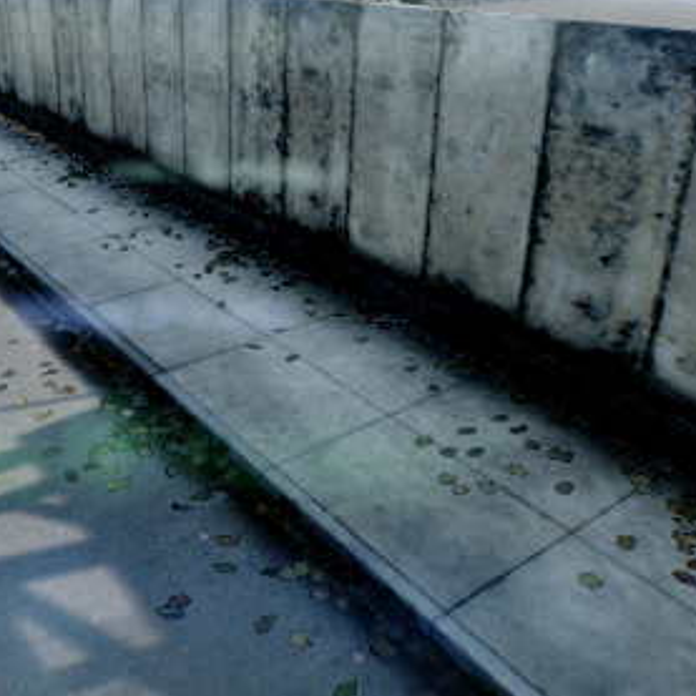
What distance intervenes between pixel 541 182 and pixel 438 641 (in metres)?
4.06

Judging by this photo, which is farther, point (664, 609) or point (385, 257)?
point (385, 257)

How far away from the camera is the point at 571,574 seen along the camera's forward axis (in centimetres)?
631

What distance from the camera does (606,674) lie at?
560 cm

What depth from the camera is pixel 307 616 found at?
593cm

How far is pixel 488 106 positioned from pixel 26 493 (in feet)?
18.0

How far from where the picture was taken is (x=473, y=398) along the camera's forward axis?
8.21 meters

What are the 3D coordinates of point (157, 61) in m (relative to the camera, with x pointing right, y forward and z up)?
(-2.98, 11.84, 4.51)

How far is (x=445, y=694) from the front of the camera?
18.2 ft

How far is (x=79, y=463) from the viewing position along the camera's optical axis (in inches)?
278

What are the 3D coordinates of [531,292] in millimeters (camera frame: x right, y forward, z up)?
(1662, 8141, 586)

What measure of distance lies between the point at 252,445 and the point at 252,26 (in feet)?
18.7

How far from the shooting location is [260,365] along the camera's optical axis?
27.6 feet

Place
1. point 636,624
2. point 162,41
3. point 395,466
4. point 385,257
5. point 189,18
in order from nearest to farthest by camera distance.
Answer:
point 636,624 < point 395,466 < point 385,257 < point 189,18 < point 162,41

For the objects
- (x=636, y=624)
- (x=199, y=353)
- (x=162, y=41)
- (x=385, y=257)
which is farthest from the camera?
(x=162, y=41)

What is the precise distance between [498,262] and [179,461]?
3.65 meters

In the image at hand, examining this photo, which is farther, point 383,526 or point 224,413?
point 224,413

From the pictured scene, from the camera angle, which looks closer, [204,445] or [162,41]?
[204,445]

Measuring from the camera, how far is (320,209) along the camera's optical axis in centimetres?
1003

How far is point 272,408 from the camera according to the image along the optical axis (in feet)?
25.4

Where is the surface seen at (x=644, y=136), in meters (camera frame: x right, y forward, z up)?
(2.30, 6.84, 1.74)

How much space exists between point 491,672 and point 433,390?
312 centimetres

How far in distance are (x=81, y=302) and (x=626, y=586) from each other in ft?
20.6
